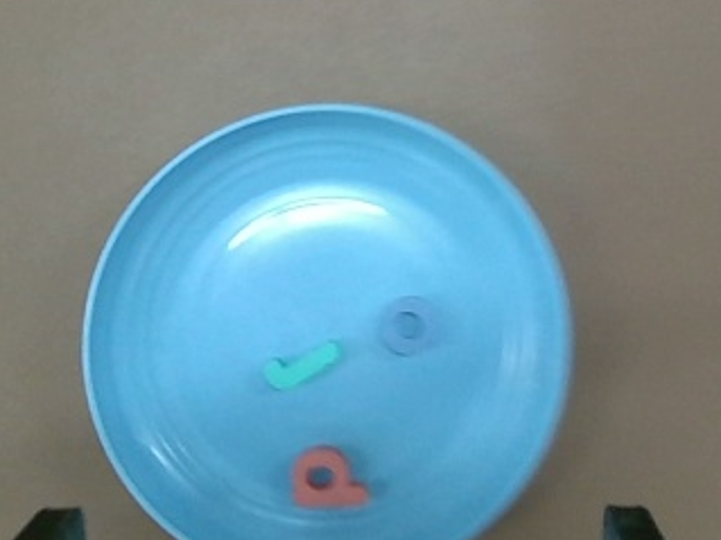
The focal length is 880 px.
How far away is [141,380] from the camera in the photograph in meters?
0.370

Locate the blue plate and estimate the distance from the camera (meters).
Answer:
(159, 231), 0.368 meters

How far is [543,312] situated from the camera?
369mm

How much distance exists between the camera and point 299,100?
1.242ft

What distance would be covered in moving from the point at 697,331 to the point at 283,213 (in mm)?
191

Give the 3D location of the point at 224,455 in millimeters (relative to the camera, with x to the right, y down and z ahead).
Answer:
(-57, 77, 379)

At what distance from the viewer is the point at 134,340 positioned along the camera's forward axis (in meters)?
0.368

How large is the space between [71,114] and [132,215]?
0.185 ft

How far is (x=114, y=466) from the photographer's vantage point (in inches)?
15.12

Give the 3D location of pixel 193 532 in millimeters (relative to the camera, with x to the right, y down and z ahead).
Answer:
(-67, 106, 368)

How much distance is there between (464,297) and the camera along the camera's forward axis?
377 mm

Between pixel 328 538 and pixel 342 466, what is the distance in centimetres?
3.0

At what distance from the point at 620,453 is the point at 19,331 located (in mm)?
266

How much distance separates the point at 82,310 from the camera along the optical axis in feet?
1.248

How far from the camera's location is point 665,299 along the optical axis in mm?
388
